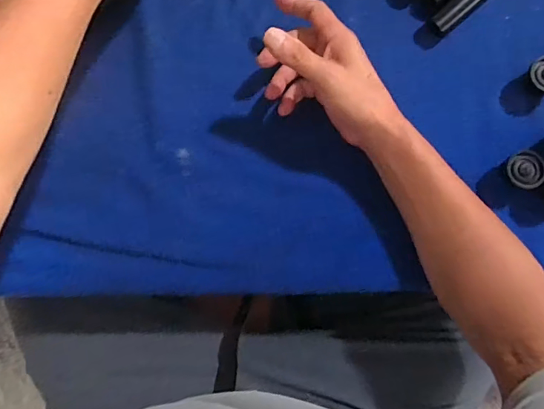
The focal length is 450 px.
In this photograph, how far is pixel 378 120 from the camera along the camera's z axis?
1.207 ft

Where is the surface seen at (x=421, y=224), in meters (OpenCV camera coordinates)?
(0.135, 0.017, 0.392)

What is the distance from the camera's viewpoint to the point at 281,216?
467 mm

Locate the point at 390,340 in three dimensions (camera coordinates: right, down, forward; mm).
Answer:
(139, 152, 525)

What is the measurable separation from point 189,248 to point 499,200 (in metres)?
0.317

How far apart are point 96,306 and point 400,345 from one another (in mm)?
345

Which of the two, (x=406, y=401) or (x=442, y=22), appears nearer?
(x=442, y=22)

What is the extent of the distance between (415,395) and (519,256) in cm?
23.1

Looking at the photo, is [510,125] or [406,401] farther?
[406,401]

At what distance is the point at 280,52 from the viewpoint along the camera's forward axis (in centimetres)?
35.5

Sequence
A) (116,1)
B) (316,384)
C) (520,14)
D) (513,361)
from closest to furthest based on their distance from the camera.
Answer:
(513,361) < (520,14) < (116,1) < (316,384)

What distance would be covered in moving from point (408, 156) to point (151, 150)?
0.257m

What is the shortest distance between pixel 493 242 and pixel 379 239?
0.106m

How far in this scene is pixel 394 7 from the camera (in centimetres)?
43.2

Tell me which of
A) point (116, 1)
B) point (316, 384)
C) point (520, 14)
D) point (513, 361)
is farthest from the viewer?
point (316, 384)

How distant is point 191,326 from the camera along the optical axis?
575mm

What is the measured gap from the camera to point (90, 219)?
480 millimetres

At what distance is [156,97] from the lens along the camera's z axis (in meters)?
0.479

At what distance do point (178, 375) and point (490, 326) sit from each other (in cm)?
34.9

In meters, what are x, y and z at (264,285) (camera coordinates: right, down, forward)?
(-0.003, 0.079, 0.477)

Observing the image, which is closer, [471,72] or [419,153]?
[419,153]

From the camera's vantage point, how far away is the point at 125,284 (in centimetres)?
48.6

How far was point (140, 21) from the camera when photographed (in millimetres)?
487
